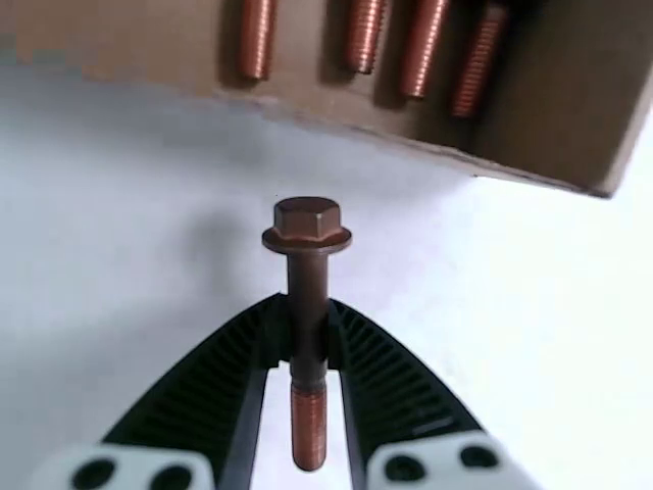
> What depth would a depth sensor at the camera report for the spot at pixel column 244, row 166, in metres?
0.141
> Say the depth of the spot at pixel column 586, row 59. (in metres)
0.108
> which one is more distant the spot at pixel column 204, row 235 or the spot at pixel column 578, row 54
spot at pixel column 204, row 235
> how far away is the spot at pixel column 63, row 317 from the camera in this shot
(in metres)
0.143
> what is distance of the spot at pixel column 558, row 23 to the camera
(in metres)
0.119
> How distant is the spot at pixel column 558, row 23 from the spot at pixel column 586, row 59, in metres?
0.017
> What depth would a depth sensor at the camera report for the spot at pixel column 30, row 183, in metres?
0.133
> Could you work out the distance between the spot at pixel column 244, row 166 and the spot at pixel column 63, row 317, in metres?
0.073
